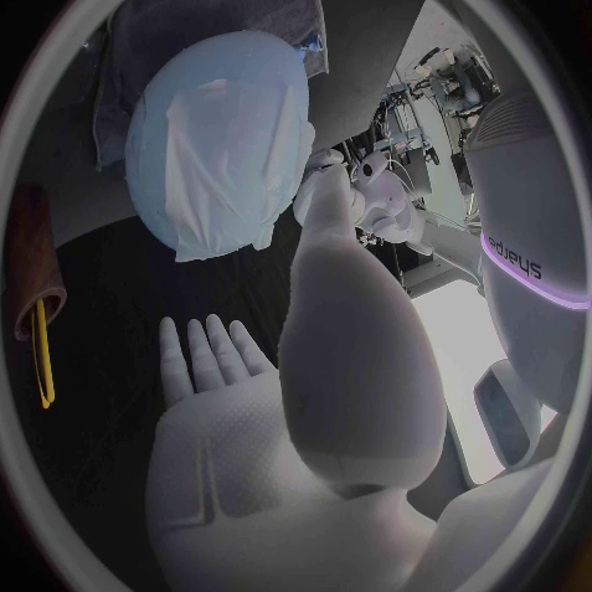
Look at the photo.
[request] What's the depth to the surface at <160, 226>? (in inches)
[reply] The depth is 4.5 in.
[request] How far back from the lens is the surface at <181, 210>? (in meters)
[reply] Somewhere near 0.107 m.
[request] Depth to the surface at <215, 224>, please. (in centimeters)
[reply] The camera is 12.9 cm from the surface at <215, 224>.
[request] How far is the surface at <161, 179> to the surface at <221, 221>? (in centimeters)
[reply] It's about 5.7 cm.
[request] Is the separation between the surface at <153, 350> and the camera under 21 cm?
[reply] No
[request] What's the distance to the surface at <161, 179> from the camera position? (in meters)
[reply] Somewhere near 0.086 m.
